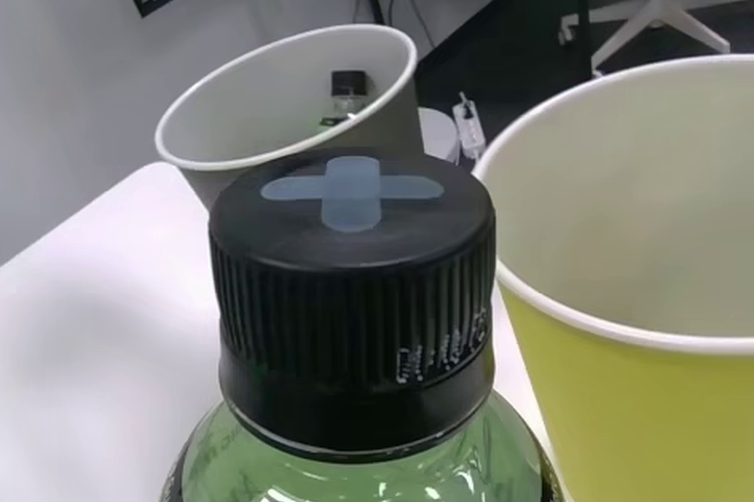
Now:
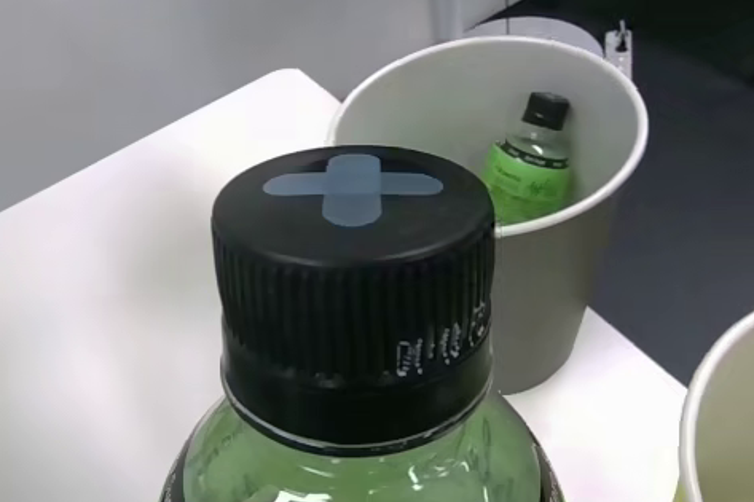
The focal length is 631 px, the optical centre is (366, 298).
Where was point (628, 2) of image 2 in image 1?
[464, 81]
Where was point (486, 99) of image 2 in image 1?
[303, 94]
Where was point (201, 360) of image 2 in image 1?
[101, 412]
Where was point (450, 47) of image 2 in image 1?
[256, 53]
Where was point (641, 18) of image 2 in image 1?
[478, 90]
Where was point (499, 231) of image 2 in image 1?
[307, 144]
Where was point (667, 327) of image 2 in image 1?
hidden
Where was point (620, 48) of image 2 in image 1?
[467, 116]
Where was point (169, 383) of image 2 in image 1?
[71, 441]
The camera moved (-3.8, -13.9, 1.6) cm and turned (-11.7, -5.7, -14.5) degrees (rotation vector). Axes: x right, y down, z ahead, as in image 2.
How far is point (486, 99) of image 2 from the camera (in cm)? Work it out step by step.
Match in image 1: (303, 94)
Lens distortion: small
Corrected for the turn = (303, 94) rotated by (11.7, 5.7, 14.5) degrees = (438, -61)
Shift in y = -61 - 99 = -160 px
Pixels from centre = -61 - 298 = -359 px
Depth = (focal length × move down - pixels from centre × move ahead) / shift = (631 × (-13.9) - (-359) × 1.6) / (-160) = (-8770.9 - (-574.4)) / (-160) = -8196.5 / (-160) = 51.2 cm
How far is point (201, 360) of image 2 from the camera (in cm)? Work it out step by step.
Match in image 1: (101, 412)
Lens distortion: small
Corrected for the turn = (101, 412) rotated by (11.7, 5.7, 14.5) degrees = (170, 222)
Shift in y = 222 - 360 = -138 px
Pixels from centre = 222 - 298 = -76 px
Depth = (focal length × move down - pixels from centre × move ahead) / shift = (631 × (-13.9) - (-76) × 1.6) / (-138) = (-8770.9 - (-121.6)) / (-138) = -8649.3 / (-138) = 62.7 cm
